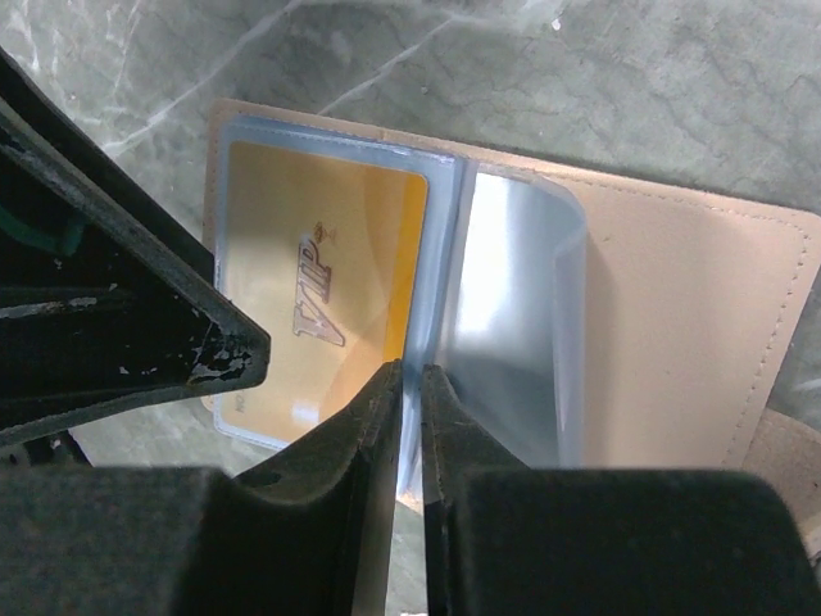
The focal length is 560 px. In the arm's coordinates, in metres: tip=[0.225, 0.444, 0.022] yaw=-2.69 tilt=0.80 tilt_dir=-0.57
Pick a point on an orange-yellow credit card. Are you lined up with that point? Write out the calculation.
Orange-yellow credit card: pixel (321, 223)
Where the gripper would land if lowered straight down: (423, 367)
Gap right in the image ≈ -0.025 m
Gap up in the image ≈ 0.040 m
Image right, in the arm's axes = (cos(yaw), sin(yaw)) = (cos(-2.69), sin(-2.69)) = (-0.900, -0.436)
Image up, in the arm's axes = (-sin(yaw), cos(yaw)) = (0.436, -0.900)
Move = gap right * image right + gap up * image up = -0.025 * (-0.900, -0.436) + 0.040 * (0.436, -0.900) = (0.040, -0.025) m
New position = tip + move = (0.225, 0.444) + (0.040, -0.025) = (0.265, 0.419) m
Distance to move = sqrt(0.040^2 + (-0.025)^2) = 0.047 m
Lined up (within 0.02 m)? 0.047 >= 0.02, so no
